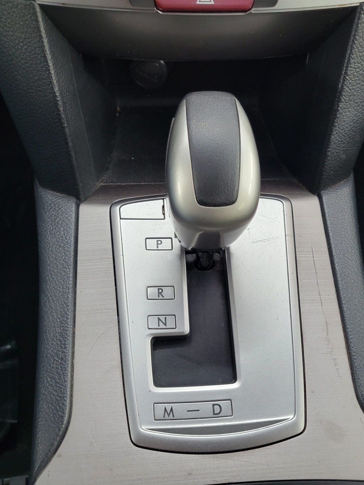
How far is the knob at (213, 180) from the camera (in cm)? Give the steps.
Endpoints: (211, 91), (210, 250)
Physical size ≈ 9.8 cm
Size in the image = sqrt((211 - 210)^2 + (250 - 91)^2) = 159 px
Focal length ≈ 490 px
Distance from the camera = focal length * physical size / size in the image = 490 * 9.8 / 159 = 30.2 cm
